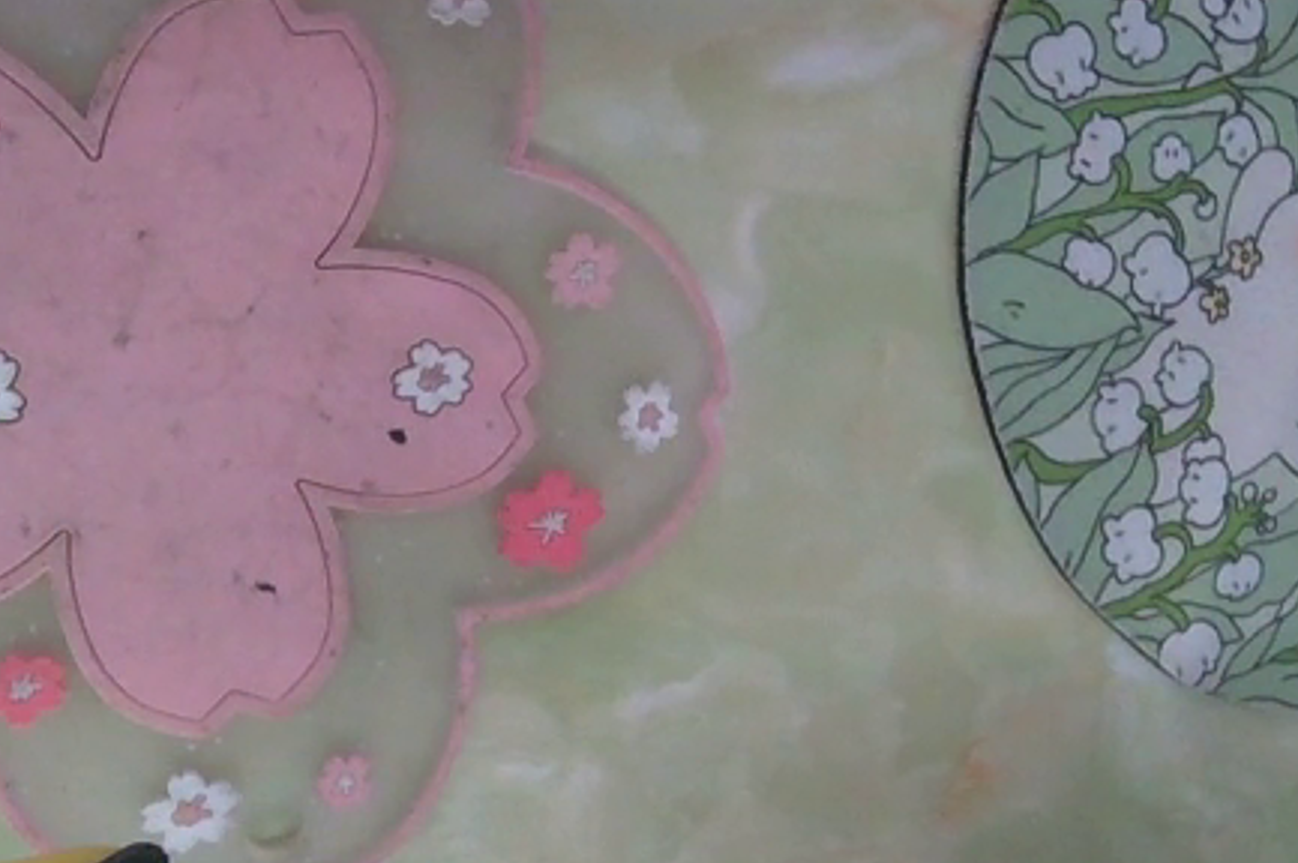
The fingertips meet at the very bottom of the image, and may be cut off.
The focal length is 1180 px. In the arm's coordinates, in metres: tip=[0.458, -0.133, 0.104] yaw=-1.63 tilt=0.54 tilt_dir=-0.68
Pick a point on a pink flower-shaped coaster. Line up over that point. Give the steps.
Pink flower-shaped coaster: at (100, 352)
Spot straight below the gripper: (555, 624)
Error right in the image ≈ -0.059 m
Error up in the image ≈ 0.040 m
Image right, in the arm's axes = (cos(yaw), sin(yaw)) = (cos(-1.63), sin(-1.63)) = (-0.059, -0.998)
Image up, in the arm's axes = (-sin(yaw), cos(yaw)) = (0.998, -0.059)
Move = error right × image right + error up × image up = -0.059 × (-0.059, -0.998) + 0.040 × (0.998, -0.059) = (0.043, 0.057) m
Target = tip + move = (0.458, -0.133) + (0.043, 0.057) = (0.501, -0.076) m
Distance to move = √(0.043² + 0.057²) = 0.071 m
Lined up already (within 0.02 m)? 0.071 ≥ 0.02, so no
